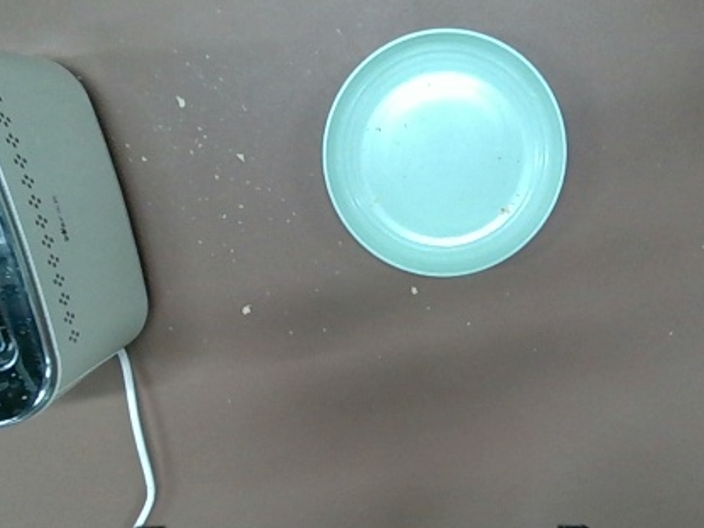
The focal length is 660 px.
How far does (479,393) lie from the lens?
0.596 m

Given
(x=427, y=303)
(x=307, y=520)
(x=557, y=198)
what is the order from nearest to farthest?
(x=557, y=198), (x=427, y=303), (x=307, y=520)

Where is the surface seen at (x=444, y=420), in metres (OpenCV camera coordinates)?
(0.087, 0.147, 0.604)

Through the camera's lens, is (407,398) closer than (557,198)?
No

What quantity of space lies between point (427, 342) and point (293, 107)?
0.235 metres

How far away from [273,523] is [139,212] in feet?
1.058

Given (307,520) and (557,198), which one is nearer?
(557,198)

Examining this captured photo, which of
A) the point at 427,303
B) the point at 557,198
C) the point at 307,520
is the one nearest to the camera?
the point at 557,198

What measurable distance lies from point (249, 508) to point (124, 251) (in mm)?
276

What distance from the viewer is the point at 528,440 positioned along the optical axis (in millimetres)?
601

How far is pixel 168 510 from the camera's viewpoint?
0.646 m

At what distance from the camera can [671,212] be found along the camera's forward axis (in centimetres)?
54.9

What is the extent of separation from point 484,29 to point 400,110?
3.72 inches

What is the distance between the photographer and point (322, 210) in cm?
57.4

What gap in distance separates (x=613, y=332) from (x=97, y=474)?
0.506 m

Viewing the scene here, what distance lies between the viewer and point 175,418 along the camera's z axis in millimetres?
625

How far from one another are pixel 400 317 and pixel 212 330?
0.170 metres

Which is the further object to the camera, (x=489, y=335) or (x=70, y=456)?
(x=70, y=456)

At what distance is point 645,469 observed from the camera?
59.8 centimetres

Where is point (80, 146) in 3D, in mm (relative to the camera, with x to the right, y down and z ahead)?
(-205, -89, 519)

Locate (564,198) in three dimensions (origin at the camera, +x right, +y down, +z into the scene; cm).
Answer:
(18.3, -5.6, 55.4)

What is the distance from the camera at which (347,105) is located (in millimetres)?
541

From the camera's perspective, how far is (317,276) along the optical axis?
58.6 centimetres
